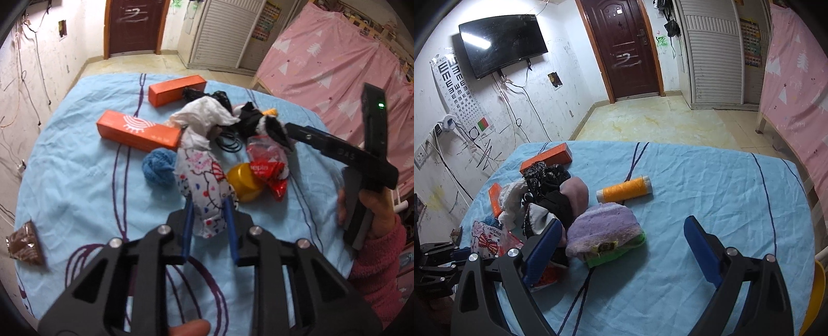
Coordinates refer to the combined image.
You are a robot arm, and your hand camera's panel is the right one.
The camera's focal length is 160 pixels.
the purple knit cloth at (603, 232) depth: 4 inches.
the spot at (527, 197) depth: 7 inches.
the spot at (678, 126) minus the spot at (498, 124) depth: 29 inches.
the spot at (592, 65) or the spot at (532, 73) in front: The spot at (532, 73).
